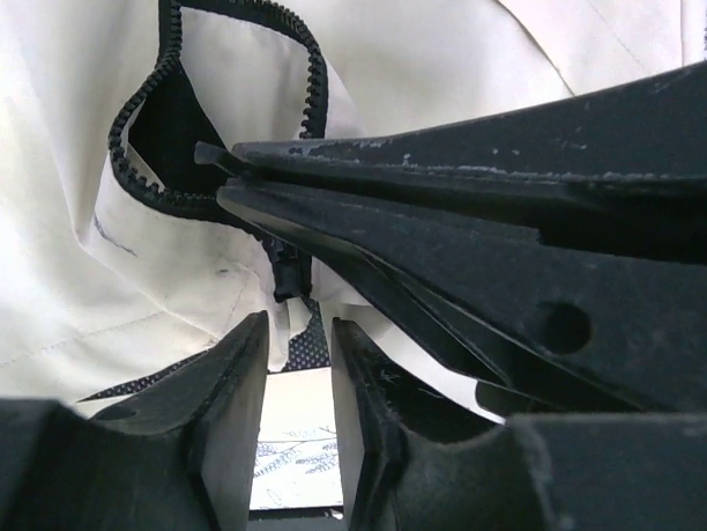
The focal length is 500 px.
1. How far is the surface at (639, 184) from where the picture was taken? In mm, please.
The surface at (639, 184) sits about 71 millimetres away.
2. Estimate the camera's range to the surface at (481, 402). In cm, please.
The depth is 12.9 centimetres.
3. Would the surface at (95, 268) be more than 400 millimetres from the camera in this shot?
Nope
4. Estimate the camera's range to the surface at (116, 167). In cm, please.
About 13.2 centimetres.
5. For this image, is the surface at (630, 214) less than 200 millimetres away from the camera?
Yep
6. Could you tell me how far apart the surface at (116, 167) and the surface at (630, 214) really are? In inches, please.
approx 4.8 inches
